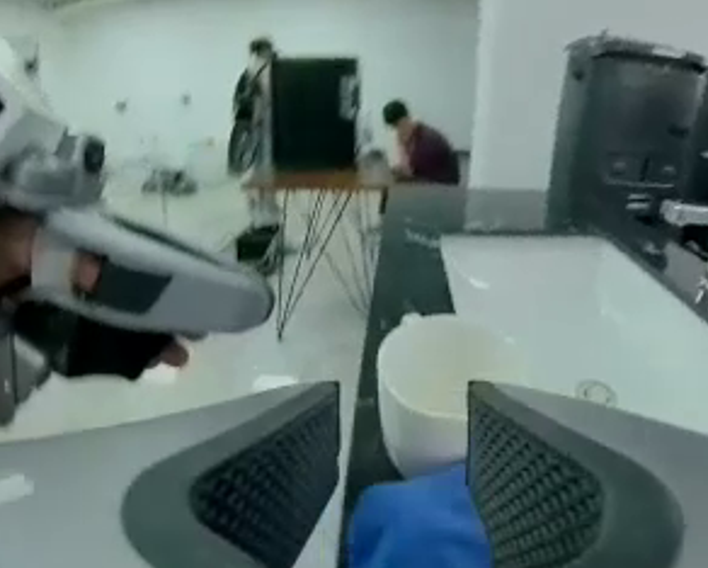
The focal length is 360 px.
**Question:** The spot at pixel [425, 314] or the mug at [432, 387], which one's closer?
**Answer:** The mug at [432, 387]

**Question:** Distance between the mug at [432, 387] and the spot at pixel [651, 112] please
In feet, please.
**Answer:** 4.9 ft

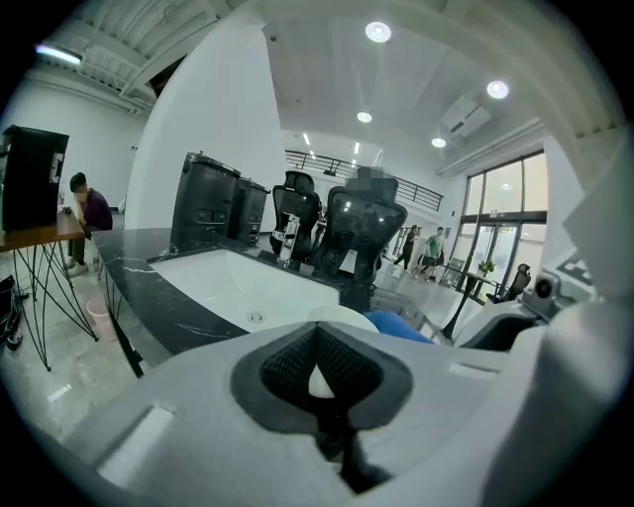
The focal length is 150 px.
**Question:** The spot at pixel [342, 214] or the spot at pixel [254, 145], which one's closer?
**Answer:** The spot at pixel [342, 214]

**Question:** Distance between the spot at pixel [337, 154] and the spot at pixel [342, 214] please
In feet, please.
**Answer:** 19.6 ft

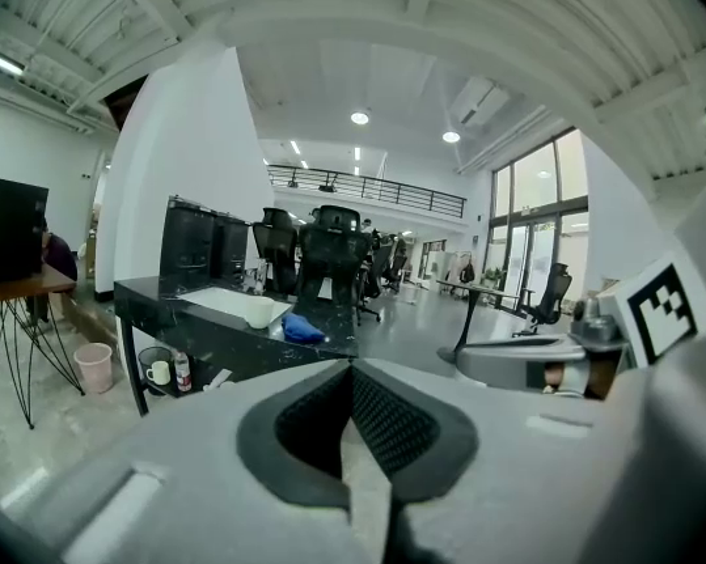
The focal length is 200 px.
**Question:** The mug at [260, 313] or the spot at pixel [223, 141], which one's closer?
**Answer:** The mug at [260, 313]

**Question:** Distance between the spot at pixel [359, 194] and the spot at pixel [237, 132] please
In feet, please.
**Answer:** 15.0 ft

